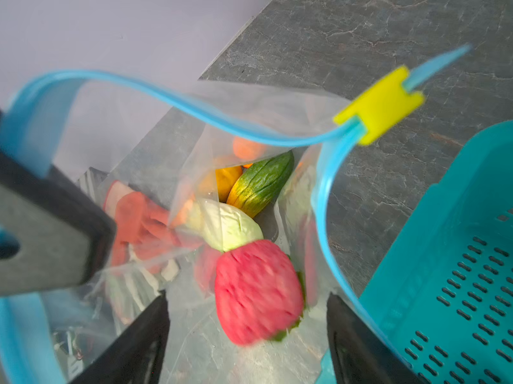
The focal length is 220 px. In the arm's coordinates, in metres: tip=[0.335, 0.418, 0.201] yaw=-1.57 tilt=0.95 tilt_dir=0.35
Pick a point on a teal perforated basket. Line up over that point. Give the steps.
Teal perforated basket: pixel (456, 298)
Where the gripper would land: (283, 299)
Error right in the picture ≈ 0.125 m
Error up in the picture ≈ -0.003 m
Picture right, in the arm's axes = (cos(yaw), sin(yaw)) = (cos(-1.57), sin(-1.57)) = (0.001, -1.000)
Picture up, in the arm's axes = (-sin(yaw), cos(yaw)) = (1.000, 0.001)
Move = error right * picture right + error up * picture up = 0.125 * (0.001, -1.000) + (-0.003) * (1.000, 0.001) = (-0.003, -0.125) m
Goal = tip + move = (0.335, 0.418) + (-0.003, -0.125) = (0.332, 0.293) m
Length of the move = sqrt((-0.003)^2 + (-0.125)^2) = 0.125 m
Already lined up (within 0.02 m)? 0.125 >= 0.02, so no
